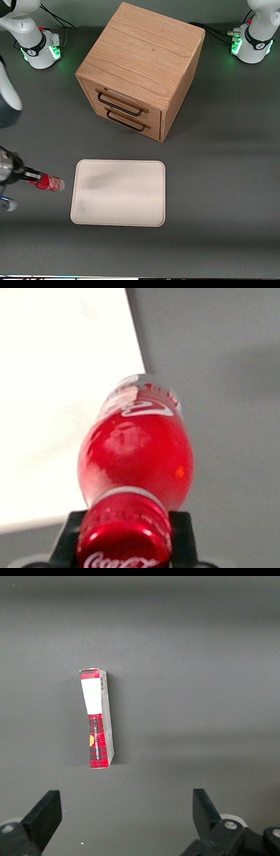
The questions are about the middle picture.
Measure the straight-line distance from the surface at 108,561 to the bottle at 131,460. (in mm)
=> About 54 mm.
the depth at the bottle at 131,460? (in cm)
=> About 17.3 cm.
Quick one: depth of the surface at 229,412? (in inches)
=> About 17.9 in.
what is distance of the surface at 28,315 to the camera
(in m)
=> About 0.431 m.
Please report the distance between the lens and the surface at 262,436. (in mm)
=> About 459 mm.
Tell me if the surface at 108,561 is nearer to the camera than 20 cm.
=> Yes.
